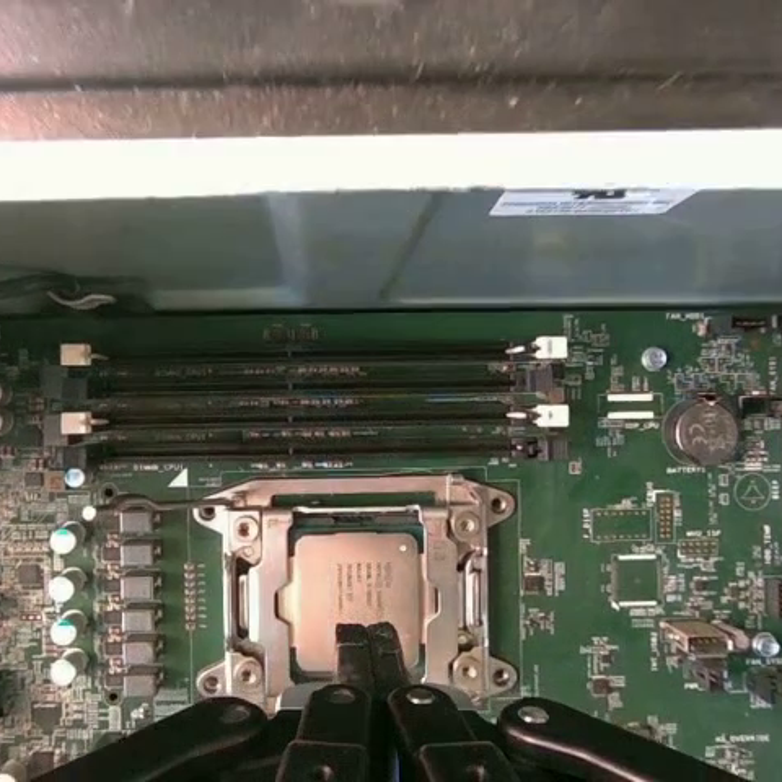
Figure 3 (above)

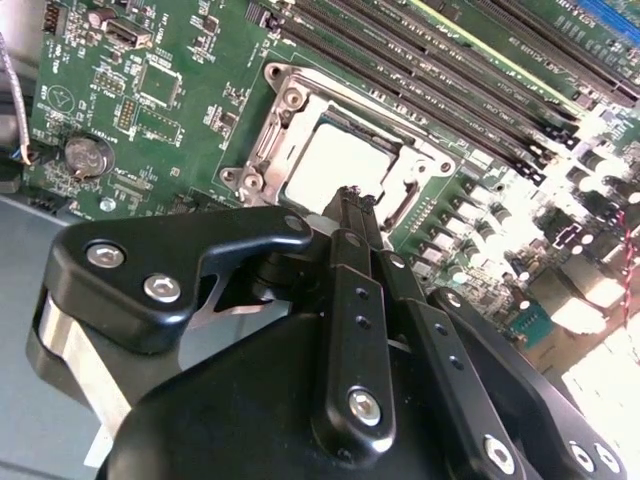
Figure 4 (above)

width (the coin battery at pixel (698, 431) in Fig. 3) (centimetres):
2
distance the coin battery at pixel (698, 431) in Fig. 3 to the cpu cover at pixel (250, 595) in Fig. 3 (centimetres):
15
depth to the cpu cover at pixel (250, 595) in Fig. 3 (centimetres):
20
